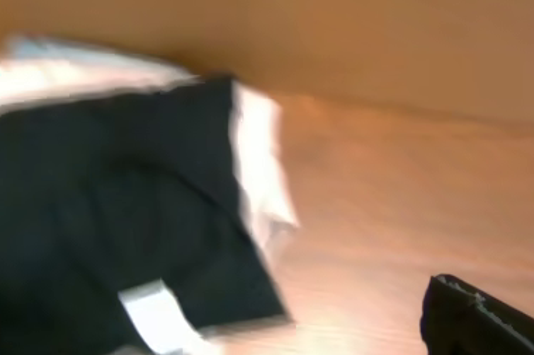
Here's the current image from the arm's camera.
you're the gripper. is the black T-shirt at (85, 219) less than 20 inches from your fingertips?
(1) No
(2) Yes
2
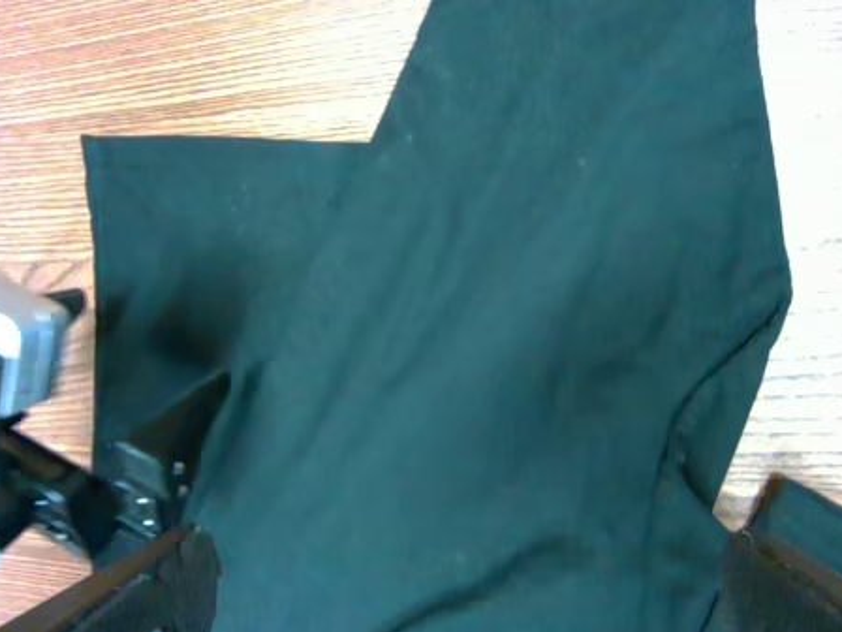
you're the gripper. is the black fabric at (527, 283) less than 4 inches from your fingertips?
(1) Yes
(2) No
2
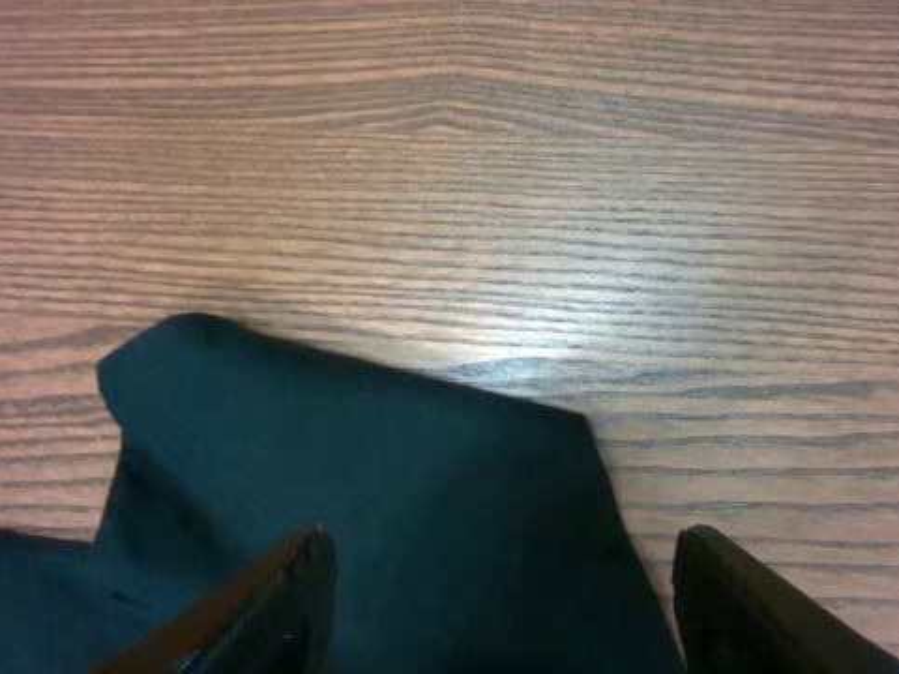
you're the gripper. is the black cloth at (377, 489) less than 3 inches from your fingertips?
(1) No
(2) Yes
1
